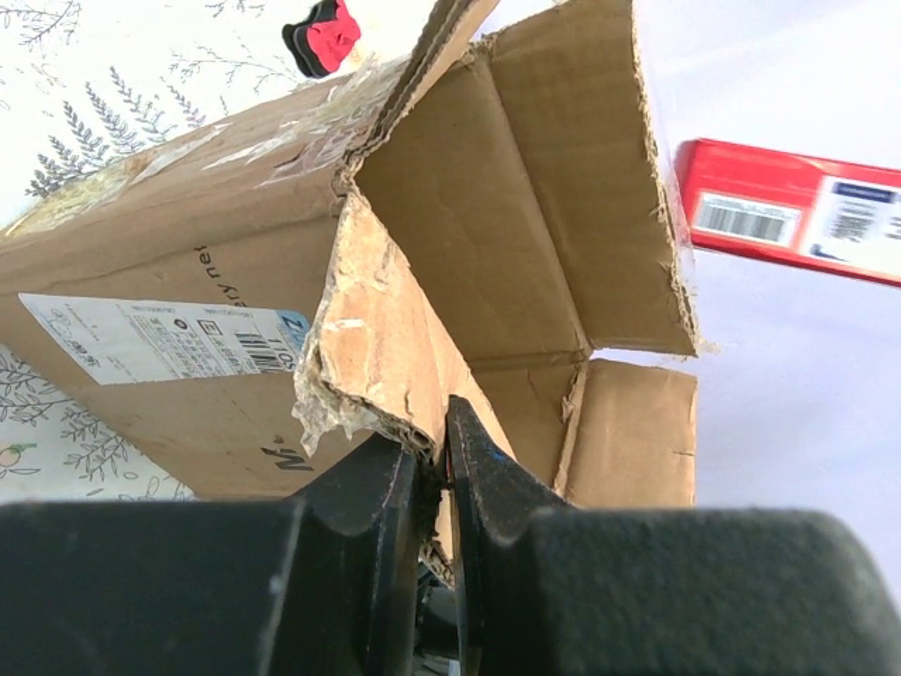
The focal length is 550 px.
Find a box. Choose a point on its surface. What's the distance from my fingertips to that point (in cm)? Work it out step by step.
Where the fingertips would meet: pixel (434, 410), depth ≈ 14.9 cm
Box: pixel (821, 214), depth ≈ 24.4 cm
Ahead = object depth − fingertip depth = 24.4 − 14.9 = 9.5 cm
Right of the fingertips ≈ 17.2 cm
Down from the fingertips ≈ -7.5 cm
Distance = √(ahead² + right² + down²) = √(9.5² + 17.2² + (-7.5)²) = 21.0 cm
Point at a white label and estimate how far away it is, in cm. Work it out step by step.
Location: (746, 218)
Edge pixels: (697, 209), (795, 228)
Apparent size = √((795 − 697)² + (228 − 209)²) = 100 px
True size ≈ 4.3 cm
Depth = focal length × true size ÷ apparent size = 550 × 4.3 ÷ 100 = 23.6 cm
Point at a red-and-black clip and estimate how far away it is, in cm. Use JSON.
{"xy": [320, 41], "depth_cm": 42.0}
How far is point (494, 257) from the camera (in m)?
0.245
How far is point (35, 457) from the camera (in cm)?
24.7
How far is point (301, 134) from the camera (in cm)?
15.1
